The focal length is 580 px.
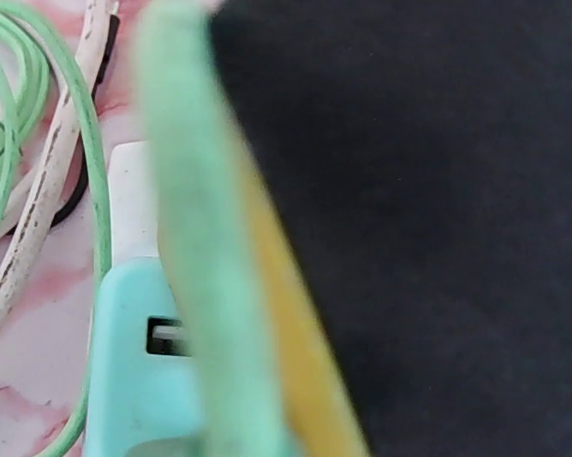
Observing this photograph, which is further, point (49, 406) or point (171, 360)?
point (49, 406)

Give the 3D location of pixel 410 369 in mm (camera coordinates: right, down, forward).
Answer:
(7, 8, 32)

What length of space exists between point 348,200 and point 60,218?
0.421 ft

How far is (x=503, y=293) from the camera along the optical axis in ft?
0.094

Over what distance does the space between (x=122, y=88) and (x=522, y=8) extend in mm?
156

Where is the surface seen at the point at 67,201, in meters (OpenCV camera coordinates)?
(-0.057, -0.008, 0.146)

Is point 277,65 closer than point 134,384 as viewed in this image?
Yes

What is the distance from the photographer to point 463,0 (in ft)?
0.087

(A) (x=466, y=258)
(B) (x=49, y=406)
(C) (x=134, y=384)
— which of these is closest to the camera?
(A) (x=466, y=258)

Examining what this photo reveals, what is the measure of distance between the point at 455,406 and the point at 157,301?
41mm

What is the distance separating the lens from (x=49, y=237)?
0.466ft

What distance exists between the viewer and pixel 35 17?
162mm

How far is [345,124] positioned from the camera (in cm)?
3.1

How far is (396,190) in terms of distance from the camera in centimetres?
3.0

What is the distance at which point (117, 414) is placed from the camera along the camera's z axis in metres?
0.059

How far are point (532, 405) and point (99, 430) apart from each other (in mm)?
47

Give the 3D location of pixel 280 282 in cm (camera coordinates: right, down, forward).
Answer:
(0.0, 0.3, 3.5)

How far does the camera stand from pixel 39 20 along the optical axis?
0.532 feet

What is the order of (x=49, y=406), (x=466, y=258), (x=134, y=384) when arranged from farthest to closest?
(x=49, y=406) → (x=134, y=384) → (x=466, y=258)

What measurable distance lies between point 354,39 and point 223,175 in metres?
0.011

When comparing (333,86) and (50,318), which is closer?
(333,86)

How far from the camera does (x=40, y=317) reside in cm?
13.4
